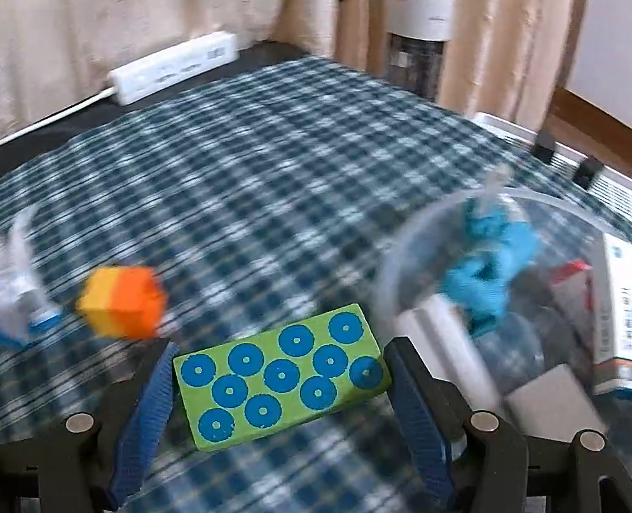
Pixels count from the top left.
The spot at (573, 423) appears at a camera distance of 150 millimeters.
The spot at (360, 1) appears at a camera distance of 533 millimeters.
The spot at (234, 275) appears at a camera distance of 251 millimeters.
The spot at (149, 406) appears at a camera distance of 87 millimeters.
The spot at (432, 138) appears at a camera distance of 366 millimeters.
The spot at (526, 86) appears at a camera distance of 1063 millimeters.
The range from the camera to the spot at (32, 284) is 200 millimeters.
